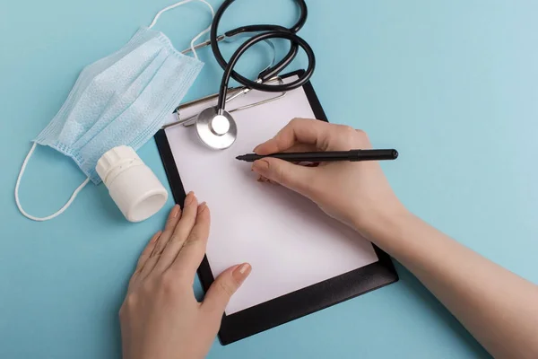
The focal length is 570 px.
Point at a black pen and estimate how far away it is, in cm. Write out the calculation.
Pixel: (327, 155)
Endpoints: (236, 157), (397, 153)
Apparent size = √((397 - 236)² + (157 - 153)²) = 161 px
True size ≈ 14.2 cm
Depth = focal length · true size / apparent size = 570 · 14.2 / 161 = 50.3 cm
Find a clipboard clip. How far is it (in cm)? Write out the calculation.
Pixel: (229, 99)
Endpoints: (161, 127), (283, 83)
Apparent size = √((283 - 161)² + (127 - 83)²) = 130 px
True size ≈ 13.4 cm
Depth = focal length · true size / apparent size = 570 · 13.4 / 130 = 58.8 cm
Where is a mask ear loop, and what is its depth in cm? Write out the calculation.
Pixel: (53, 214)
Endpoints: (19, 174), (65, 209)
Apparent size = √((65 - 19)² + (209 - 174)²) = 58 px
True size ≈ 5.6 cm
Depth = focal length · true size / apparent size = 570 · 5.6 / 58 = 55.0 cm
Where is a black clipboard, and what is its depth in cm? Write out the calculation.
Pixel: (292, 299)
Endpoints: (155, 135), (325, 307)
Apparent size = √((325 - 155)² + (307 - 135)²) = 242 px
True size ≈ 23.0 cm
Depth = focal length · true size / apparent size = 570 · 23.0 / 242 = 54.2 cm
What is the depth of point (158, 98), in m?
0.58
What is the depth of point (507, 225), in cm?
58.8
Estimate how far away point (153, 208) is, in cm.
55.2
